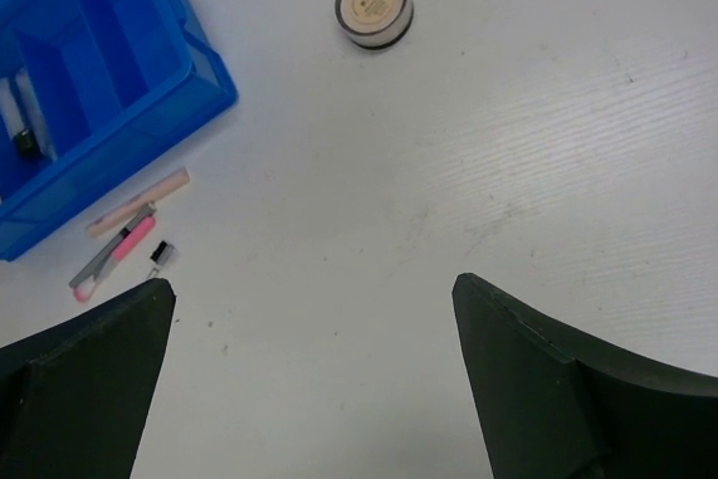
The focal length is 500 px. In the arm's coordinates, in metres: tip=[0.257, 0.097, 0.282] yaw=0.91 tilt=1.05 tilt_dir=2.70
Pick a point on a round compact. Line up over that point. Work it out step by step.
Round compact: at (372, 0)
Where the gripper would land: (442, 285)
Gap right in the image ≈ -0.042 m
Gap up in the image ≈ 0.231 m
Image right, in the arm's axes = (cos(yaw), sin(yaw)) = (cos(0.91), sin(0.91)) = (0.614, 0.790)
Image up, in the arm's axes = (-sin(yaw), cos(yaw)) = (-0.790, 0.614)
Move = gap right × image right + gap up × image up = -0.042 × (0.614, 0.790) + 0.231 × (-0.790, 0.614) = (-0.208, 0.109) m
New position = tip + move = (0.257, 0.097) + (-0.208, 0.109) = (0.049, 0.206) m
Distance to move = √((-0.208)² + 0.109²) = 0.235 m
Lined up before moving (within 0.02 m)? 0.235 ≥ 0.02, so no
